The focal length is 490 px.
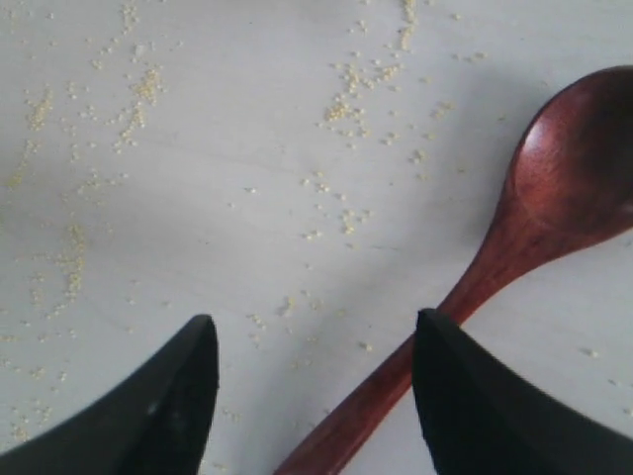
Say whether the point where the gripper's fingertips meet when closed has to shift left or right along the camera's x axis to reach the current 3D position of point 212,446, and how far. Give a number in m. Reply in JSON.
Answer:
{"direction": "left", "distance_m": 0.036}

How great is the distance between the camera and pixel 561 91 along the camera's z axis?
0.480ft

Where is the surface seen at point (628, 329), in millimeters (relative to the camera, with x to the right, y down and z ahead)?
(90, 32, 140)

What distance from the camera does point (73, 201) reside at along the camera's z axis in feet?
0.686

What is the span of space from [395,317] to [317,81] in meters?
0.089

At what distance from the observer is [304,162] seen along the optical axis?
0.585 feet

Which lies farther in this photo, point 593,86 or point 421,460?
point 593,86

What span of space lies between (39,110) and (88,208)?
5.5 centimetres

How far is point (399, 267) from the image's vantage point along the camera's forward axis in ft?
0.533

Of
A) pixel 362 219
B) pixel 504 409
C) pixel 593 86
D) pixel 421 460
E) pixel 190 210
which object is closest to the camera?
pixel 504 409

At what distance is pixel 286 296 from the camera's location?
17.3 centimetres

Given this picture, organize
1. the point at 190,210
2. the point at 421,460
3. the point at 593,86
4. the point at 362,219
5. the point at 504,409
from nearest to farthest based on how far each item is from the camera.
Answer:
the point at 504,409 → the point at 421,460 → the point at 593,86 → the point at 362,219 → the point at 190,210

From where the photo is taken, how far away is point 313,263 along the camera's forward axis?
17.2 cm

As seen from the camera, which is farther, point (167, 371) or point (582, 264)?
point (582, 264)

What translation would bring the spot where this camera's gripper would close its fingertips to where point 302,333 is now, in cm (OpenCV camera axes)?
(-0.4, 0.9, 4.9)

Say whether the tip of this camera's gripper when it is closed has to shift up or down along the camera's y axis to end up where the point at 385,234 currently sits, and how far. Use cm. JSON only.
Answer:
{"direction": "up", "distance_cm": 2.6}

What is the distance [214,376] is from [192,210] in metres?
0.093

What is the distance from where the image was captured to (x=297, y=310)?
0.562 ft

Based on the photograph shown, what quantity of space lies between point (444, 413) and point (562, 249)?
0.076 meters

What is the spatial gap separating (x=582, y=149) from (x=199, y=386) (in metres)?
0.125

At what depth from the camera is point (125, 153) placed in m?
0.204

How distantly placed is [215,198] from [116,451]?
131 mm

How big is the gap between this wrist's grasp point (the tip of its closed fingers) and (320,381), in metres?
0.051

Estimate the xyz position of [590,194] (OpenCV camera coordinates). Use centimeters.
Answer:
(8.0, -0.7, 14.3)

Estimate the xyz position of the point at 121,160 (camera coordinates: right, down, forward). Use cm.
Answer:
(-8.0, -2.3, 20.4)

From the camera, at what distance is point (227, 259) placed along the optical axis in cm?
18.2

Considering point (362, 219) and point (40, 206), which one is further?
point (40, 206)
